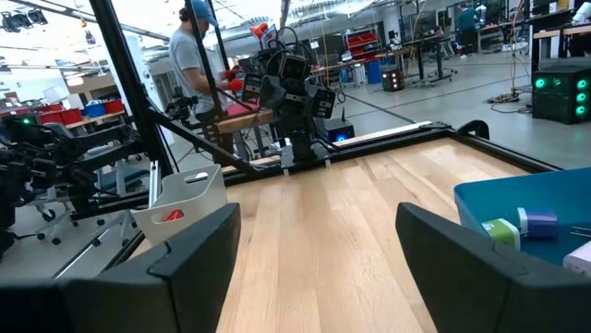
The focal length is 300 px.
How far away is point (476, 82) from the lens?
16.853 feet

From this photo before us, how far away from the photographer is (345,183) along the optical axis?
62.6cm

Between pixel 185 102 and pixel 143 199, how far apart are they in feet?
4.790

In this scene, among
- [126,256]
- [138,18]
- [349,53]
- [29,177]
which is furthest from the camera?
[349,53]

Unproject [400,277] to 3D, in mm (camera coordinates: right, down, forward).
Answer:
(122, 130, 343)

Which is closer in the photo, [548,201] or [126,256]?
[548,201]

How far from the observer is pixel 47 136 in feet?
2.397

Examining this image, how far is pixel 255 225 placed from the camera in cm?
54.3

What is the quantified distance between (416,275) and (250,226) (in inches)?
18.55

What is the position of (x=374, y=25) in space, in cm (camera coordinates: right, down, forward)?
(146.0, -251.4, 543.2)

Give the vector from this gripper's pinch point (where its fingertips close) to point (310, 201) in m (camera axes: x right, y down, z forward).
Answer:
(0.022, 0.054, 0.478)

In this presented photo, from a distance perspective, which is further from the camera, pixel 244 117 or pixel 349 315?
pixel 244 117

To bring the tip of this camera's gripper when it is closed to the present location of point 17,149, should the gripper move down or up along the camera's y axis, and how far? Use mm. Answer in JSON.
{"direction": "up", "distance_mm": 51}

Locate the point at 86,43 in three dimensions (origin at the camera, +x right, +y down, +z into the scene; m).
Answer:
(-3.181, -1.834, 4.554)

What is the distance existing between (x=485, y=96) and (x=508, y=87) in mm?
438

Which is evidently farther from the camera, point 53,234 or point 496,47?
point 496,47

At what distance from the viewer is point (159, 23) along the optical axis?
480.5cm

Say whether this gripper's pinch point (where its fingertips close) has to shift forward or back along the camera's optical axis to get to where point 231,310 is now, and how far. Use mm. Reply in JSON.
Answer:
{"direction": "forward", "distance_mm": 245}

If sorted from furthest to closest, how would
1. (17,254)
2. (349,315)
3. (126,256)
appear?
(17,254) > (126,256) > (349,315)

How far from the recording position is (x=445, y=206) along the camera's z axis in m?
0.458

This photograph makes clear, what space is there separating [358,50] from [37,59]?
5.147 meters

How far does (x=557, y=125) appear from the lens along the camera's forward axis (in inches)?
112.07

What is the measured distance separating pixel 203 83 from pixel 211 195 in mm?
1760

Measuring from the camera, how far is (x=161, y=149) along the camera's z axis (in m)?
0.746

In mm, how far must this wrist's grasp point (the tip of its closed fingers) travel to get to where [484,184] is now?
344

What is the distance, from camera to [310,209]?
553 millimetres

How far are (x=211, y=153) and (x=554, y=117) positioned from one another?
11.750 feet
